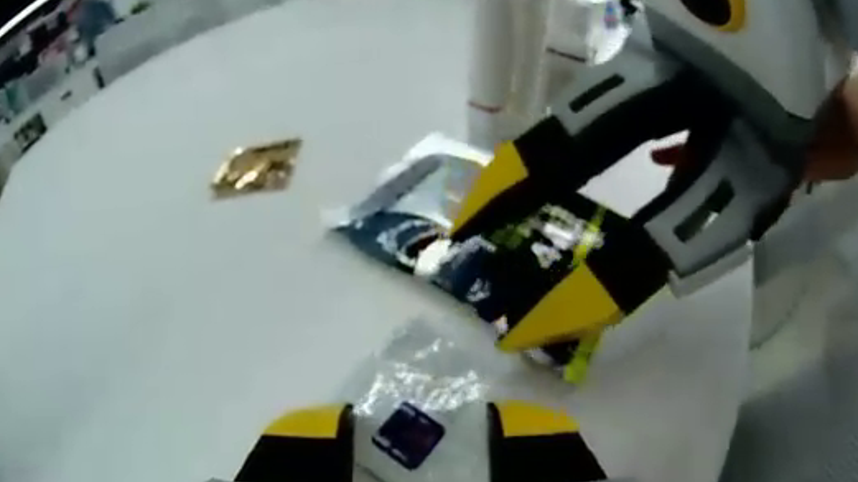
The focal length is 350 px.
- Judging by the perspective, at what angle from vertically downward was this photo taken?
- 41 deg
